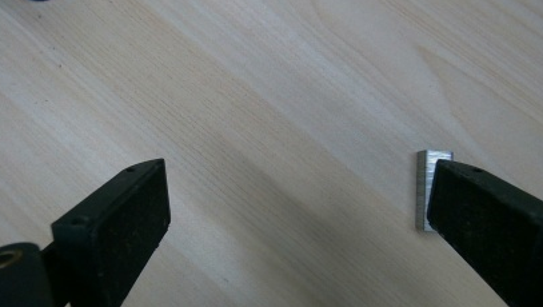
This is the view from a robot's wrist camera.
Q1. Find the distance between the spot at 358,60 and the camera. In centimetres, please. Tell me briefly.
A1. I'd say 14.2 cm.

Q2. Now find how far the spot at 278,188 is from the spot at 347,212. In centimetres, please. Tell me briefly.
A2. It comes to 3.4 cm.

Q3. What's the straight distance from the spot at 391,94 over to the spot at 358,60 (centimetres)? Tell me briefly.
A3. About 2.3 cm apart.

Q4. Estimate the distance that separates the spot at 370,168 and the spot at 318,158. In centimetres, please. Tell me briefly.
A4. It's about 2.5 cm.

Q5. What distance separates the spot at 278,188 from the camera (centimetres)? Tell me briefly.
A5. 13.6 cm or so.

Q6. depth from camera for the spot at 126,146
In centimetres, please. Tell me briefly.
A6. It's roughly 14.0 cm from the lens.

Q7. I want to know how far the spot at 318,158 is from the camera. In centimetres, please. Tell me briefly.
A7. Around 13.7 cm.

